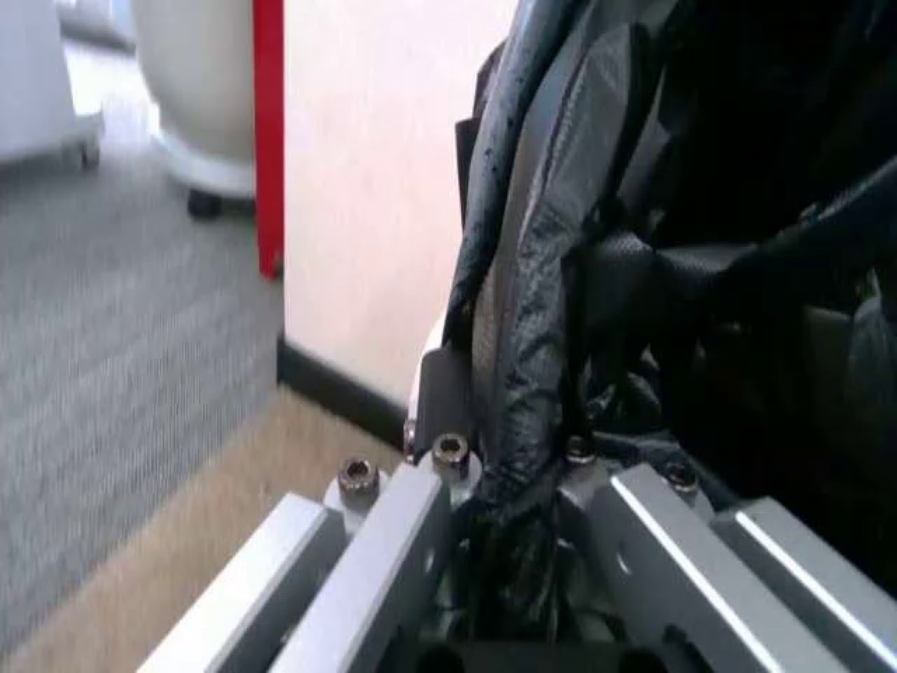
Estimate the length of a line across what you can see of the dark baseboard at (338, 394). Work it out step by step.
True size ≈ 4.9 cm
Edges: (329, 410), (349, 376)
Apparent size = √((349 − 329)² + (410 − 376)²) = 39 px
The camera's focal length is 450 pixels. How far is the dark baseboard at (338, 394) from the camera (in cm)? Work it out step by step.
Distance = focal length × true size ÷ apparent size = 450 × 4.9 ÷ 39 = 56.5 cm
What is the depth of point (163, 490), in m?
0.475
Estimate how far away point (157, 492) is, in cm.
47.1
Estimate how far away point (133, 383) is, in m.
0.560
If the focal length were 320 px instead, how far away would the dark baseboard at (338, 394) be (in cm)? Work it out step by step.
Distance = focal length × true size ÷ apparent size = 320 × 4.9 ÷ 39 = 40.2 cm
